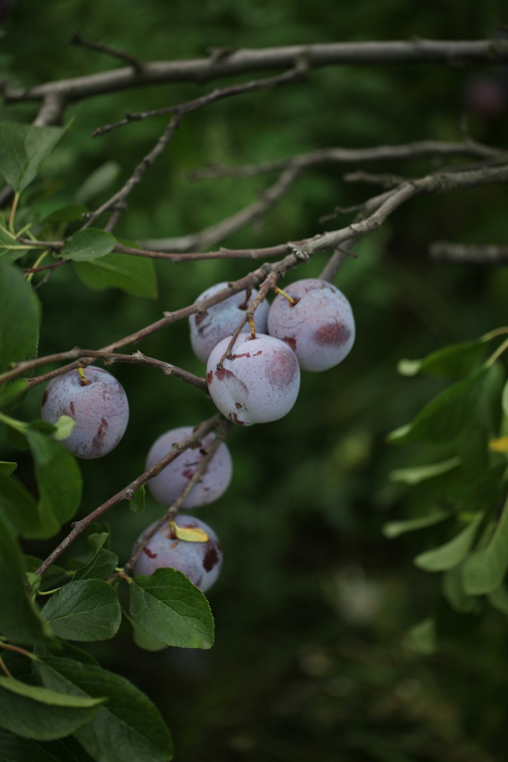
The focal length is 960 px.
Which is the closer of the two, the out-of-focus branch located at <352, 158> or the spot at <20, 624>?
The spot at <20, 624>
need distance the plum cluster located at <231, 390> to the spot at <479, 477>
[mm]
167 mm
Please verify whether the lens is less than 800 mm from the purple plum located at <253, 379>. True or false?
True
